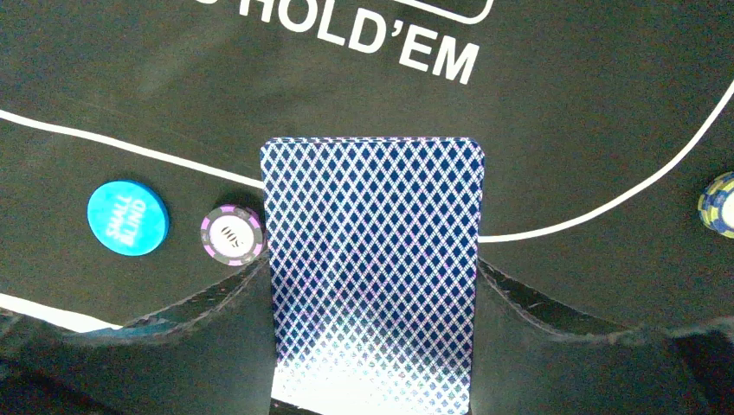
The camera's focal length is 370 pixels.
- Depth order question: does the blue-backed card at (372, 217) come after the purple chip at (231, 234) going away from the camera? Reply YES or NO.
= NO
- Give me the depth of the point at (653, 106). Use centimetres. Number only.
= 21.9
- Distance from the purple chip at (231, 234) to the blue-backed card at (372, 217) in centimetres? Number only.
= 15.5
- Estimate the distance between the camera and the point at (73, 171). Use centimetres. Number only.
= 23.6
